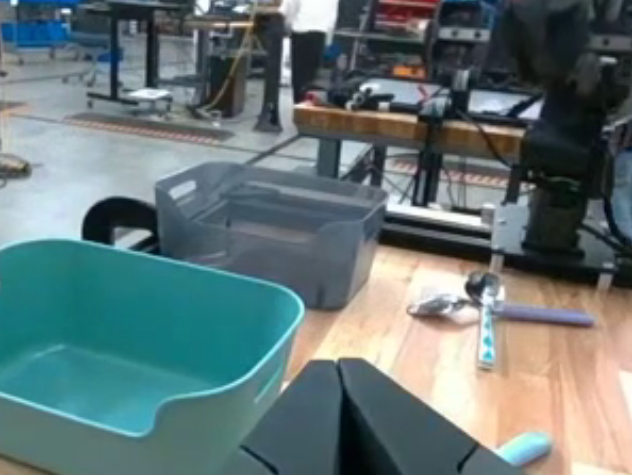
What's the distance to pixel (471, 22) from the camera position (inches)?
24.5in

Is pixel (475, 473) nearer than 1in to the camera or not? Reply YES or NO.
NO

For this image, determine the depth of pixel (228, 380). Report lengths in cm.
44.7cm

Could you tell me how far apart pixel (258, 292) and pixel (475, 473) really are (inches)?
14.5in

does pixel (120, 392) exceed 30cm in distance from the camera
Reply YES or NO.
YES

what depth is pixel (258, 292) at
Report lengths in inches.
17.0in

